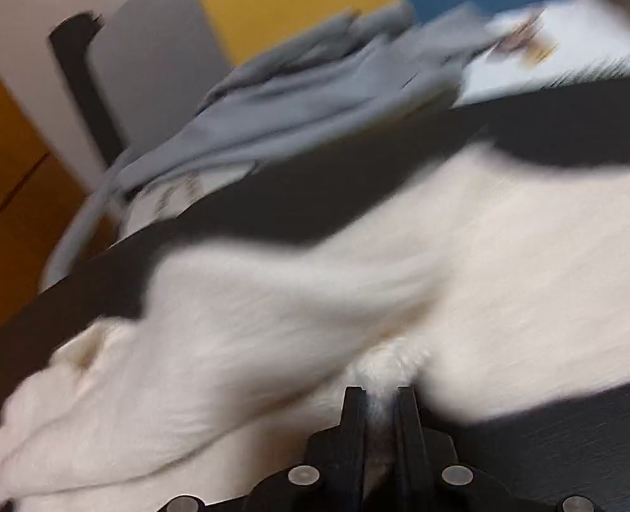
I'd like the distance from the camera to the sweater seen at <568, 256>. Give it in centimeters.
around 14.6 centimeters
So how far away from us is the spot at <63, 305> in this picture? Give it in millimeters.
around 418 millimeters
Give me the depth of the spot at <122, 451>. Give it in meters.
around 0.167 meters
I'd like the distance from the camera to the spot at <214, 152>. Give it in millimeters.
around 672 millimeters
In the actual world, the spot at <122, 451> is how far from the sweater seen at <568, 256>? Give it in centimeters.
around 23.6 centimeters
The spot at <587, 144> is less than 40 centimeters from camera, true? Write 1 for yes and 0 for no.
1
